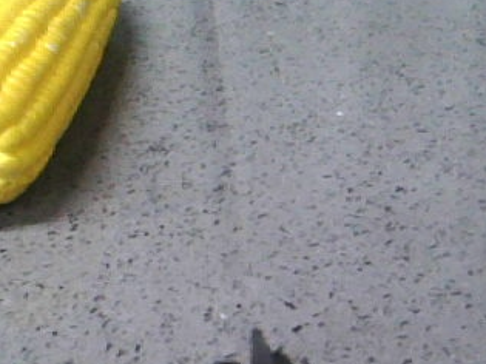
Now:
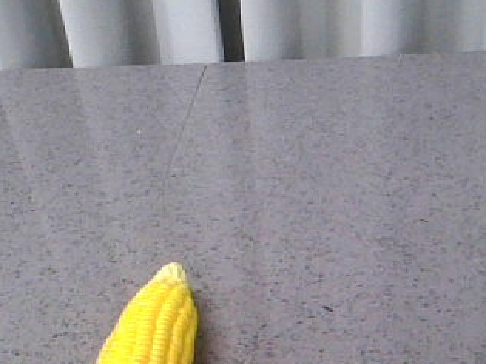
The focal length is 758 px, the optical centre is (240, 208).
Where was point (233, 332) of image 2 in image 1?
[167, 26]
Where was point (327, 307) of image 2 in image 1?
[280, 3]
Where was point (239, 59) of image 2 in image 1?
out of view
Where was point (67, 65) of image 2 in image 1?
out of view
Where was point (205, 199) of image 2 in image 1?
out of view
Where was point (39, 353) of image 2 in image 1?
out of view
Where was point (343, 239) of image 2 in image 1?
out of view
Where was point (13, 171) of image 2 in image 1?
out of view
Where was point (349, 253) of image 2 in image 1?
out of view
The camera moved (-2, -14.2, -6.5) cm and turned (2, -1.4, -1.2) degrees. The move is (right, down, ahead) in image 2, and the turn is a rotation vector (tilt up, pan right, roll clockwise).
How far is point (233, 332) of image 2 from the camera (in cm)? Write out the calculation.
Same point in image 1: (167, 26)
Lens distortion: small
Corrected for the turn = (167, 26) rotated by (-2, 1.4, 1.2) degrees = (190, 53)
Disparity in y = 53 - 332 = -279 px
Pixels from centre = 53 - 208 = -155 px
Depth = (focal length × move down - pixels from centre × move ahead) / disparity = (758 × (-14.2) - (-155) × (-6.5)) / (-279) = (-10763.6 - 1007.5) / (-279) = -11771.1 / (-279) = 42.2 cm
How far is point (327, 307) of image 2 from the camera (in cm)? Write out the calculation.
Same point in image 1: (280, 3)
Lens distortion: small
Corrected for the turn = (280, 3) rotated by (-2, 1.4, 1.2) degrees = (302, 32)
Disparity in y = 32 - 307 = -275 px
Pixels from centre = 32 - 208 = -176 px
Depth = (focal length × move down - pixels from centre × move ahead) / disparity = (758 × (-14.2) - (-176) × (-6.5)) / (-275) = (-10763.6 - 1144) / (-275) = -11907.6 / (-275) = 43.3 cm
